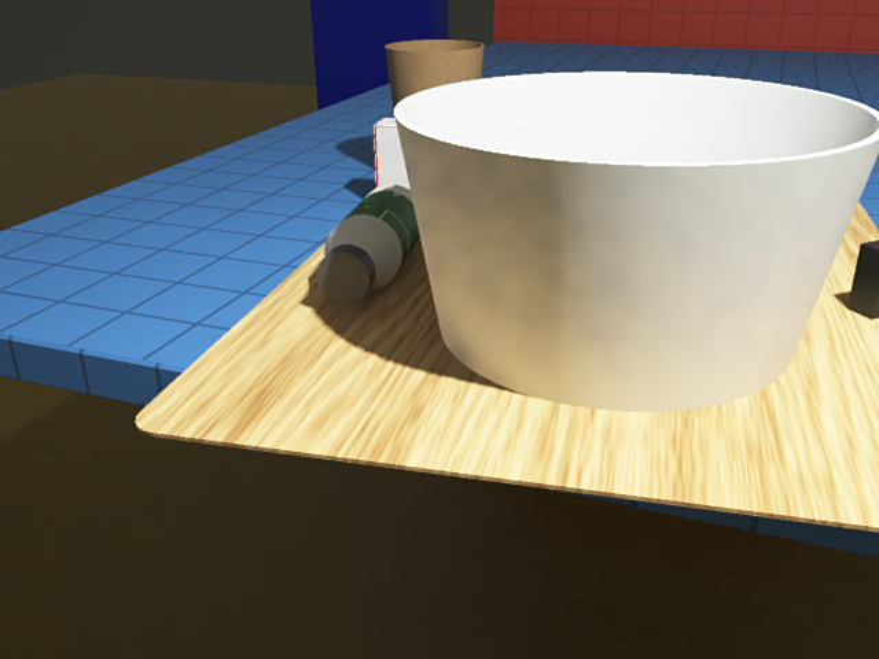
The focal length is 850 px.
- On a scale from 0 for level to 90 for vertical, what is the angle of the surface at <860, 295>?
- 90°
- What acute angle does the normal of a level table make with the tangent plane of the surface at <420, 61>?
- 5°
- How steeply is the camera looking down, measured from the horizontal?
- 25°
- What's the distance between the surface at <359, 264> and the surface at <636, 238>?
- 178 mm
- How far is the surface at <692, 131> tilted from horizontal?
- 80°
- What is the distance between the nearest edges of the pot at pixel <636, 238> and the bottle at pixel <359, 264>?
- 28 mm
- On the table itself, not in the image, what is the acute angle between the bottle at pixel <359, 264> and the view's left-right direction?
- 78°
